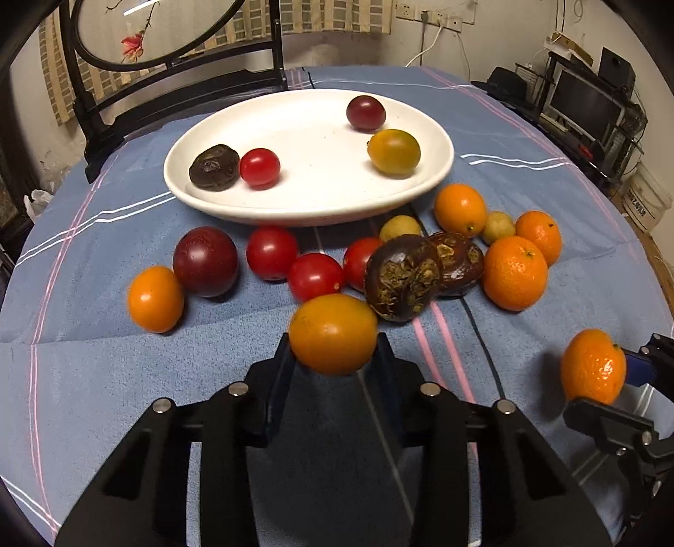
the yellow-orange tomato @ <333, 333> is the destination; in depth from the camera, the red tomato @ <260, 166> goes closer
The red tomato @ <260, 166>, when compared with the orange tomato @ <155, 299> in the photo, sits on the right.
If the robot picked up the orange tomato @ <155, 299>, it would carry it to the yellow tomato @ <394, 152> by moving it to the right in the frame.
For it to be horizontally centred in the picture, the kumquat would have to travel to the left.
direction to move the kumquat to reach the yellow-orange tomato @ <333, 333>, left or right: left
